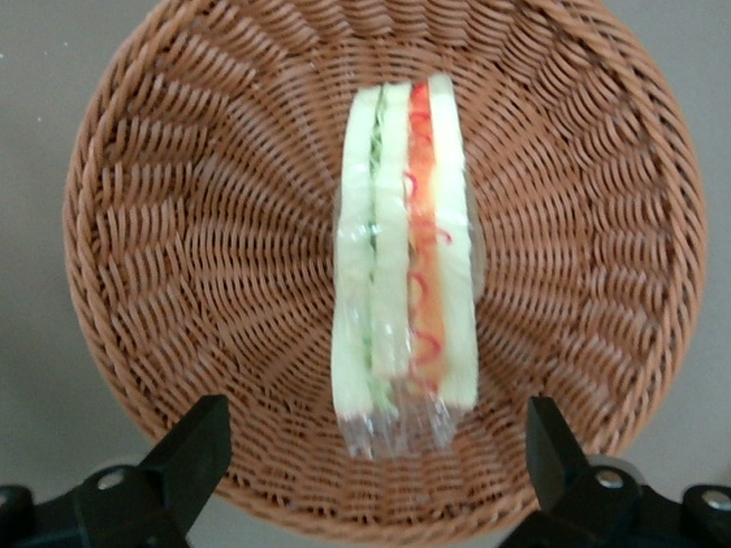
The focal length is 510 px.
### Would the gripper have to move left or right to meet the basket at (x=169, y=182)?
Pretty sure it's left.

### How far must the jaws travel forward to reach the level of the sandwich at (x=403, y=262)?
Approx. 2.3 cm.

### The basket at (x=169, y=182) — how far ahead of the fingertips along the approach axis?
Around 11.1 cm to go.

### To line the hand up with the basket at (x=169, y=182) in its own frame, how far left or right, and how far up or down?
To line the gripper up with the basket at (x=169, y=182) in its own frame, it should move 11.7 cm to the left and 6.6 cm up.

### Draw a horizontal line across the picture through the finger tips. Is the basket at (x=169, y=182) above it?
Yes.

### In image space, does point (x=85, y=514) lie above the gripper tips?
No.

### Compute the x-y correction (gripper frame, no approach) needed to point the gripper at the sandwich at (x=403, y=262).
Move the gripper 0.7 cm to the right and 4.2 cm up.

